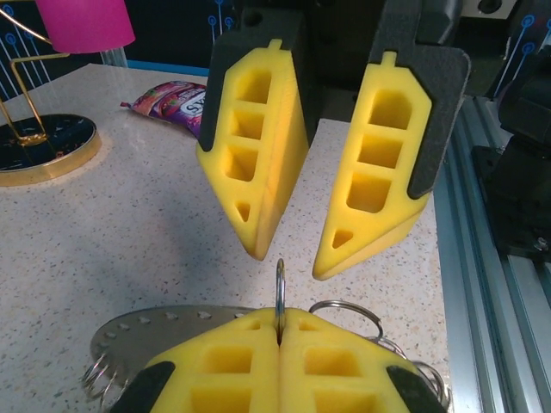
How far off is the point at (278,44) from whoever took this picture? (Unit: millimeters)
102 millimeters, roughly.
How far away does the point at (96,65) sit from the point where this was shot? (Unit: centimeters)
Roughly 72 centimeters.
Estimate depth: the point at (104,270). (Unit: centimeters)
Somewhere near 30 centimeters.
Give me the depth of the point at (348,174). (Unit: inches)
Maybe 4 inches.
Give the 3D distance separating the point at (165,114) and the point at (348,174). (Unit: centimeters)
That's roughly 46 centimeters.
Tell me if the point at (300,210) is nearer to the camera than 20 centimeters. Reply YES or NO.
NO
